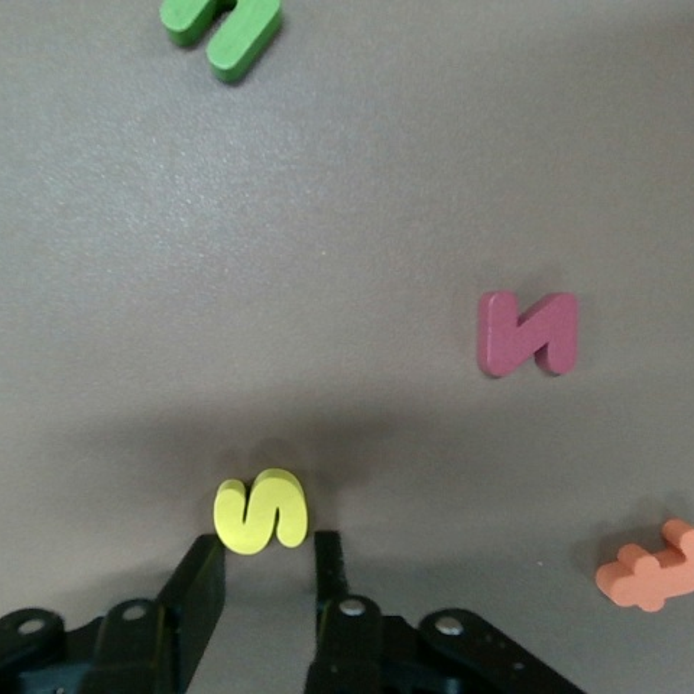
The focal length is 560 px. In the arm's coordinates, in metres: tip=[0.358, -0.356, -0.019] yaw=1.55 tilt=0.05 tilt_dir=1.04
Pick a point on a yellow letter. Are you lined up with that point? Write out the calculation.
Yellow letter: at (243, 521)
Spot straight below the gripper: (265, 565)
Offset right in the image ≈ -0.005 m
Offset up in the image ≈ 0.020 m
Image right, in the arm's axes = (cos(yaw), sin(yaw)) = (cos(1.55), sin(1.55)) = (0.021, 1.000)
Image up, in the arm's axes = (-sin(yaw), cos(yaw)) = (-1.000, 0.021)
Move = offset right × image right + offset up × image up = -0.005 × (0.021, 1.000) + 0.020 × (-1.000, 0.021) = (-0.020, -0.005) m
New position = tip + move = (0.358, -0.356) + (-0.020, -0.005) = (0.338, -0.361) m
Distance to move = √((-0.020)² + (-0.005)²) = 0.021 m
Lined up (within 0.02 m)? 0.021 ≥ 0.02, so no
